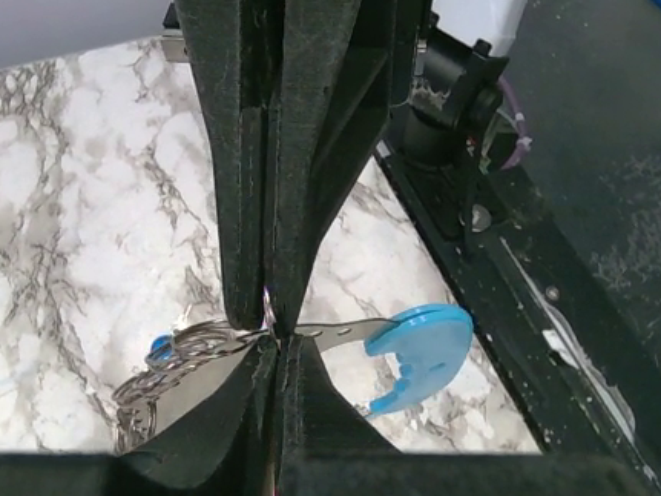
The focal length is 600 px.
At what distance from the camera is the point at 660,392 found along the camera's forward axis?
19.61 inches

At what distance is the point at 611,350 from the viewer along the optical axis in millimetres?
514

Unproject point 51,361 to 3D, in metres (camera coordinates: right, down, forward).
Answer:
(-0.223, 0.090, 0.467)

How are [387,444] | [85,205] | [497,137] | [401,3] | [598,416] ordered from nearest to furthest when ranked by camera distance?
[387,444] < [401,3] < [598,416] < [85,205] < [497,137]

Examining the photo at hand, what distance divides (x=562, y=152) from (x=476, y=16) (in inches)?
8.87

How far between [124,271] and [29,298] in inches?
3.17

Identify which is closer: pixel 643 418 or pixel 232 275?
pixel 232 275

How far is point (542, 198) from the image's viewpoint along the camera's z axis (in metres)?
0.593

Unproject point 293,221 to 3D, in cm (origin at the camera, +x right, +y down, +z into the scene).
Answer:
(-0.8, -0.6, 13.2)

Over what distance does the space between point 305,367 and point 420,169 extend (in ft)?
1.608

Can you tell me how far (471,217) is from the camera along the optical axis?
1.826ft

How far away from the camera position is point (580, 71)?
2.276ft

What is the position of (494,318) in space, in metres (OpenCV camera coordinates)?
(0.142, 0.062, 0.523)

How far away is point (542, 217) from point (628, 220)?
0.086 meters

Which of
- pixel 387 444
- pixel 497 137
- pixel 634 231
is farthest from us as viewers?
pixel 497 137

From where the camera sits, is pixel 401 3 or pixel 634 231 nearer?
pixel 401 3

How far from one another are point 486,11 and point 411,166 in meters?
0.171

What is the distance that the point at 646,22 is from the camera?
749mm

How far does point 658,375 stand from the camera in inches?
19.91

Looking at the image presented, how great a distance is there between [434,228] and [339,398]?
475 millimetres

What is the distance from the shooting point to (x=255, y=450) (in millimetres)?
84

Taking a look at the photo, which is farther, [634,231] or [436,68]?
[634,231]

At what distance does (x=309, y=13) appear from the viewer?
120 mm
